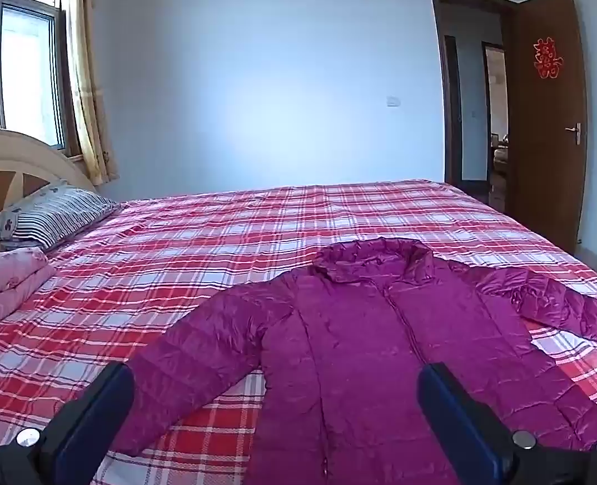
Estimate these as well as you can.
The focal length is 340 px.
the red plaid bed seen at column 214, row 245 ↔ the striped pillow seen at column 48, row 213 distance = 0.70 m.
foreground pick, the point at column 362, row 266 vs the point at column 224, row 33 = The point at column 362, row 266.
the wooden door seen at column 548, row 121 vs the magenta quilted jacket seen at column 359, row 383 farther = The wooden door.
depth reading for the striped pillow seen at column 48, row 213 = 1.01 m.
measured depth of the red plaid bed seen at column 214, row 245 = 0.92 m.
